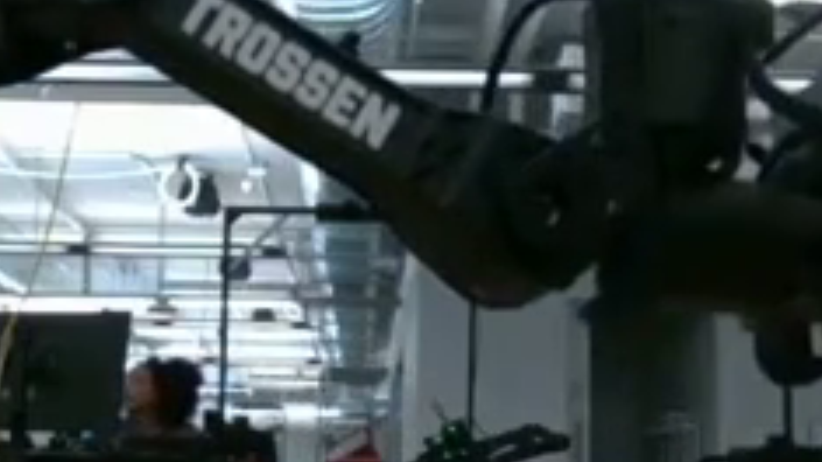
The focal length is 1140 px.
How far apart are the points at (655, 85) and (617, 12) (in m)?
0.038
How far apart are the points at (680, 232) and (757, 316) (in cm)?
6.2
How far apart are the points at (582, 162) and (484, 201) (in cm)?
4.0
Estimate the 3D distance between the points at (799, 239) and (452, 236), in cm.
14.0
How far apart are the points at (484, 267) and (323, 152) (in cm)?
7.6
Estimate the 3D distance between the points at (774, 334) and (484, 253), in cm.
20.0
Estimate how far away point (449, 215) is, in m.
0.421
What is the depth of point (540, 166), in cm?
42.4
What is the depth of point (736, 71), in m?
0.456
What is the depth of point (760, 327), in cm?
48.8
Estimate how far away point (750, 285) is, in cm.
45.4
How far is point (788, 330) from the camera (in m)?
0.538
